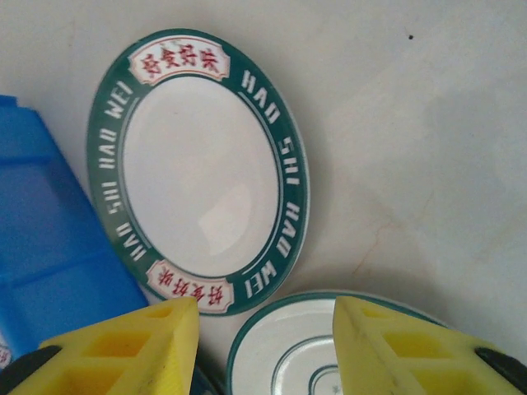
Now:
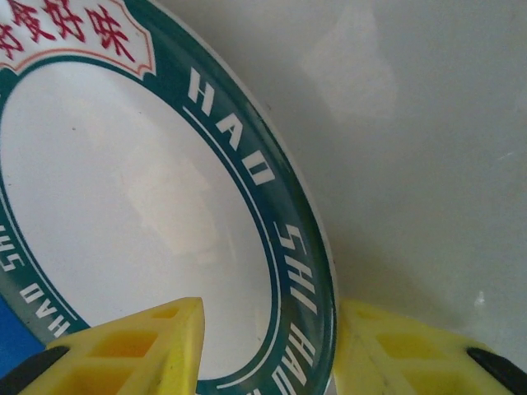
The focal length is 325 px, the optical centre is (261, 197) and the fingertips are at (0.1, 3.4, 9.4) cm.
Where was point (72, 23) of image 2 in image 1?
[190, 57]
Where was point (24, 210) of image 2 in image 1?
[131, 170]
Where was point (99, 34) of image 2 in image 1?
[203, 61]
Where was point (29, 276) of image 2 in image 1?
[124, 217]
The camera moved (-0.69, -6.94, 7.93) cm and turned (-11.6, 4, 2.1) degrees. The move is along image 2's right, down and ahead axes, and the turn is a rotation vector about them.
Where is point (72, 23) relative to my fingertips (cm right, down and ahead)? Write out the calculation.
In image 1: (190, 57)
Lens distortion: small
With the camera's turn undone = (190, 57) rotated by (11.6, -4, -2.1) degrees = (148, -30)
Disparity in x = 148 - 72 = 76 px
Pixels from centre = 148 - 261 = -113 px
Depth = (focal length * move right - pixels from centre * move ahead) / disparity = (325 * (-0.69) - (-113) * 7.93) / 76 = (-224.25 - (-896.09)) / 76 = 671.84 / 76 = 8.8 cm
Right of the camera = (x - centre x) * depth / focal length = (72 - 261) * 8.8 / 325 = -5.1 cm
Down from the camera = (y - centre y) * depth / focal length = (23 - 197) * 8.8 / 325 = -4.7 cm
From the fingertips = (right, down, depth) - fingertips = (-5.1, -4.7, 8.8) - (0.1, 3.4, 9.4) = (-5.2, -8.1, -0.6) cm
Between the fingers? no
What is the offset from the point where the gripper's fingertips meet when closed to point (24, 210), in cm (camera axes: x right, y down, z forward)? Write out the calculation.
In image 1: (131, 170)
Lens distortion: small
With the camera's turn undone = (131, 170) rotated by (11.6, -4, -2.1) degrees = (96, 105)
Disparity in y = 105 - 210 = -105 px
Pixels from centre = 105 - 197 = -92 px
Depth = (focal length * move down - pixels from centre * move ahead) / disparity = (325 * (-6.94) - (-92) * 7.93) / (-105) = (-2255.5 - (-729.56)) / (-105) = -1525.94 / (-105) = 14.5 cm
Right of the camera ≈ -10.7 cm
Down from the camera ≈ 0.6 cm
From the fingertips = (right, down, depth) - fingertips = (-10.7, 0.6, 14.5) - (0.1, 3.4, 9.4) = (-10.8, -2.8, 5.1) cm
Between the fingers? no
